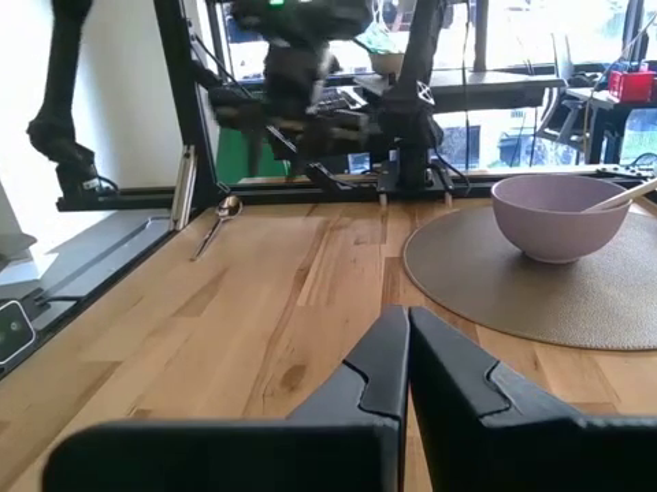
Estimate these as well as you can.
the surface at (623, 308) z distance from camera (inches) = 15
the surface at (37, 377) z distance from camera (inches) = 15
the surface at (633, 34) z distance from camera (inches) = 114
the surface at (169, 220) z distance from camera (inches) = 29
